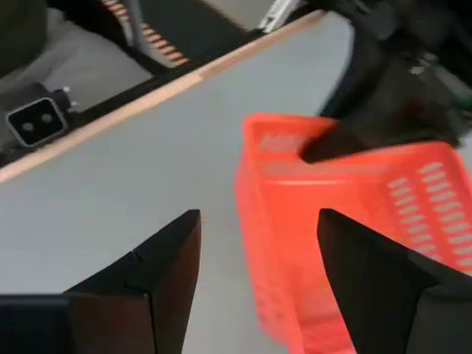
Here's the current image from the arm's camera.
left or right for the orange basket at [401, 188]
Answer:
right
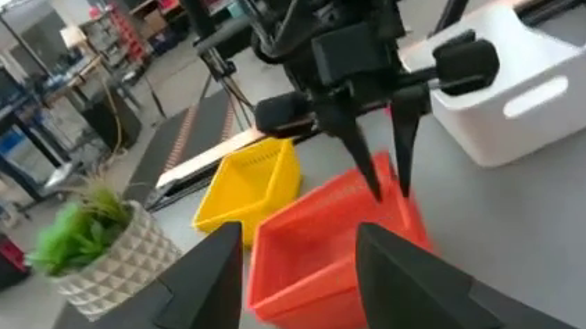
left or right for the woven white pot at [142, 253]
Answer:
left
